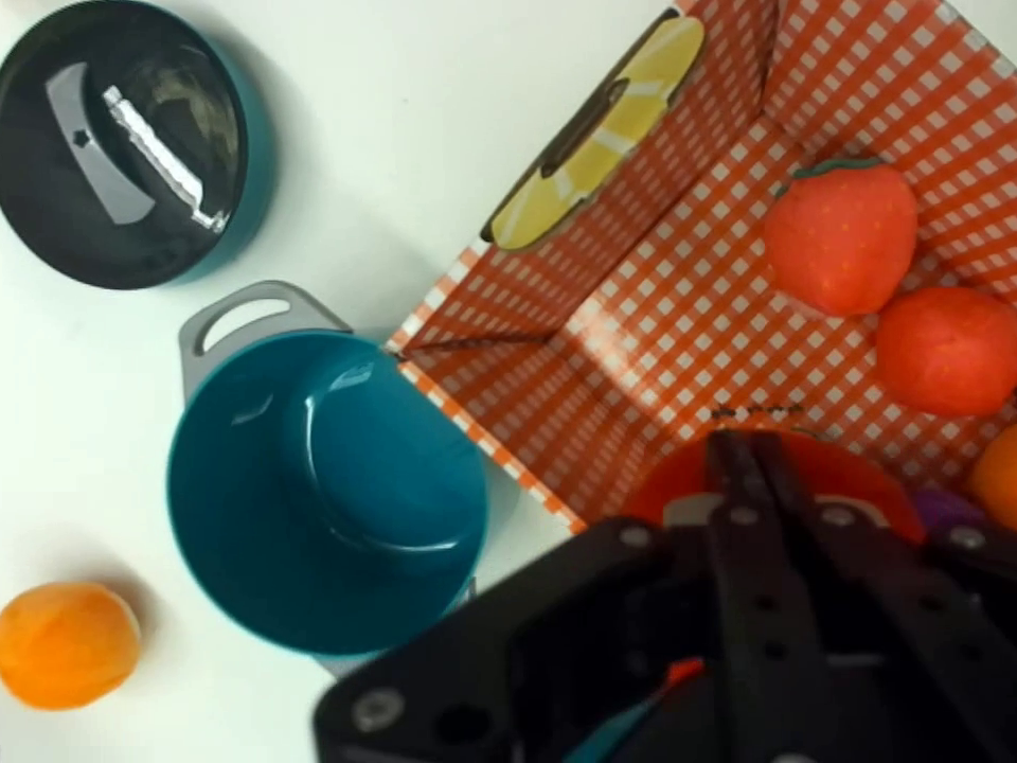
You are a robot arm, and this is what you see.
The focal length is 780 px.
Any idea how wide the red plush toy at (837, 229) is?
=> 5.2 cm
Can you tell how far the orange toy at (66, 628) is from the camera?
=> 32.8 cm.
